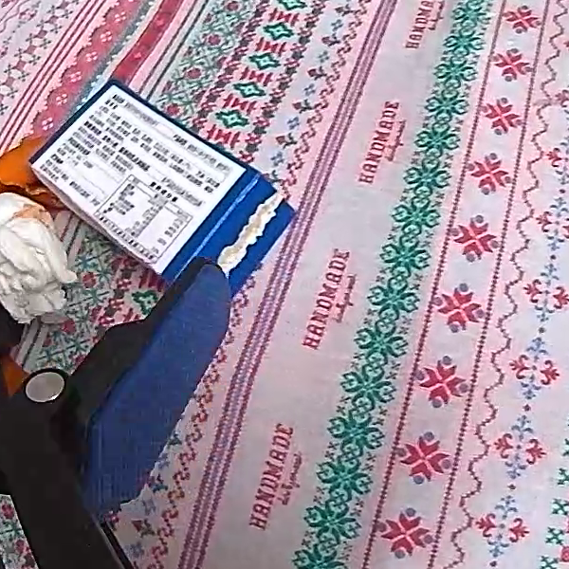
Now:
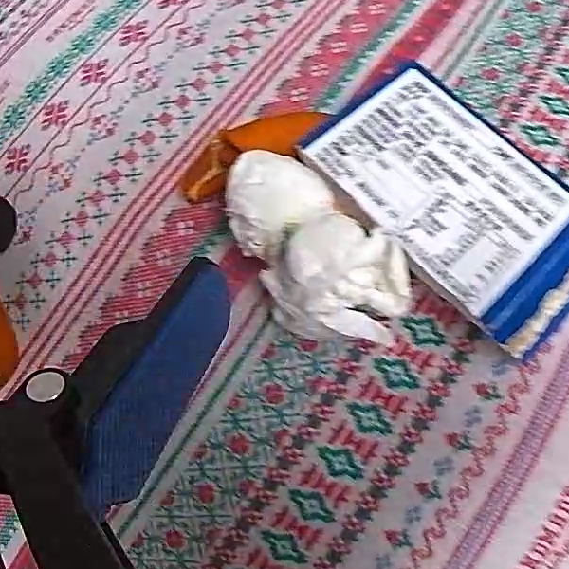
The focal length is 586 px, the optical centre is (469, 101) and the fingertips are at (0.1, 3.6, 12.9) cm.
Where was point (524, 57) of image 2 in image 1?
[222, 52]
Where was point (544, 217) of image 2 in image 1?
[213, 185]
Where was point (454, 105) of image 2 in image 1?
[142, 108]
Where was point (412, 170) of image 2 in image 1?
[110, 165]
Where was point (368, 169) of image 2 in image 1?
[77, 170]
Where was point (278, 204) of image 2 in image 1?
out of view
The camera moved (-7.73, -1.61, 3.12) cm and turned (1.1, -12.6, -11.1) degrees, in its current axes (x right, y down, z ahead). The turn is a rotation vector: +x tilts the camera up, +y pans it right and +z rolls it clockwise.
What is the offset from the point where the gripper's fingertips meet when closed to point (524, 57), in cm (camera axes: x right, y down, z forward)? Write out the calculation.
In image 1: (222, 52)
Lens distortion: too large to triangulate
Estimated depth ≈ 25.4 cm
Right of the camera = (x - centre x) * depth / focal length = (524 - 469) * 25.4 / 586 = 2.4 cm
Down from the camera = (y - centre y) * depth / focal length = (57 - 101) * 25.4 / 586 = -1.9 cm
From the fingertips = (right, down, depth) - fingertips = (2.4, -1.9, 25.4) - (0.1, 3.6, 12.9) = (2.3, -5.5, 12.5) cm
Would closing now pinch that exact spot? no
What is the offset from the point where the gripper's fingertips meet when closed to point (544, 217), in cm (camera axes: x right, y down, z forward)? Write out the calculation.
In image 1: (213, 185)
Lens distortion: too large to triangulate
Estimated depth ≈ 18.6 cm
Right of the camera = (x - centre x) * depth / focal length = (544 - 469) * 18.6 / 586 = 2.4 cm
Down from the camera = (y - centre y) * depth / focal length = (217 - 101) * 18.6 / 586 = 3.7 cm
From the fingertips = (right, down, depth) - fingertips = (2.4, 3.7, 18.6) - (0.1, 3.6, 12.9) = (2.3, 0.1, 5.7) cm
Would closing now pinch that exact spot? no
